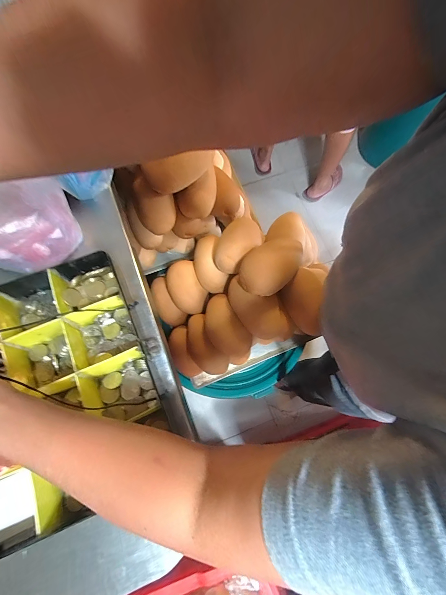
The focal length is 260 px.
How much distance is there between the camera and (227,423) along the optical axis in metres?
1.068

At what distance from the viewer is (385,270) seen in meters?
0.222

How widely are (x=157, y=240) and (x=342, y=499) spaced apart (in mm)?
610

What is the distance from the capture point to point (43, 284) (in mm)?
380

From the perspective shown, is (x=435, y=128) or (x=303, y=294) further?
(x=303, y=294)

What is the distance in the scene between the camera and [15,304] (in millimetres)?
377

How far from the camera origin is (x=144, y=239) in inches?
24.48

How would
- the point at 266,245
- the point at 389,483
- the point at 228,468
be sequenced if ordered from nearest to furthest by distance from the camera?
the point at 389,483 → the point at 228,468 → the point at 266,245

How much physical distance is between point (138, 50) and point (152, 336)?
0.298 m

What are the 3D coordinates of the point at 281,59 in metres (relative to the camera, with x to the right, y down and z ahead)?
(0.031, -0.122, 0.154)

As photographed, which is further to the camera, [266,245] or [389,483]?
[266,245]

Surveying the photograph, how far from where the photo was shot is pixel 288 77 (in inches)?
6.26

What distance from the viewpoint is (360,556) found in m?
0.105

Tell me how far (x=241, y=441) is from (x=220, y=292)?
2.453 ft

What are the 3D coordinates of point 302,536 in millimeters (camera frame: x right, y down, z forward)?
(41, 125, 121)

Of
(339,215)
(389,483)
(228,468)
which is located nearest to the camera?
(389,483)

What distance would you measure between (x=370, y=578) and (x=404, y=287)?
0.180 m

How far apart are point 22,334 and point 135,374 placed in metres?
0.142

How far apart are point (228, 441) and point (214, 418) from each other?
0.370 ft

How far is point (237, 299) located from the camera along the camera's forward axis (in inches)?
20.50

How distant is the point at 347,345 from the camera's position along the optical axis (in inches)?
9.24

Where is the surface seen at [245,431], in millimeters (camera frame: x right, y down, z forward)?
(95, 578, 1045)
